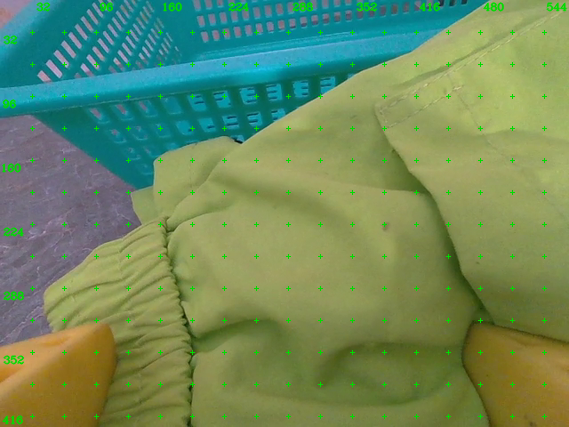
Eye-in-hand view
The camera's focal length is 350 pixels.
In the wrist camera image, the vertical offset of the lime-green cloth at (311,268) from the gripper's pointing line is 2.3 centimeters up.
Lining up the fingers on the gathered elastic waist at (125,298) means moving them 4.5 centimeters to the left and 0.9 centimeters up.
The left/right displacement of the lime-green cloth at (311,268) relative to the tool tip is 0.5 centimeters to the right.
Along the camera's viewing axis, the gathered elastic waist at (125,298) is 9.5 centimeters out.
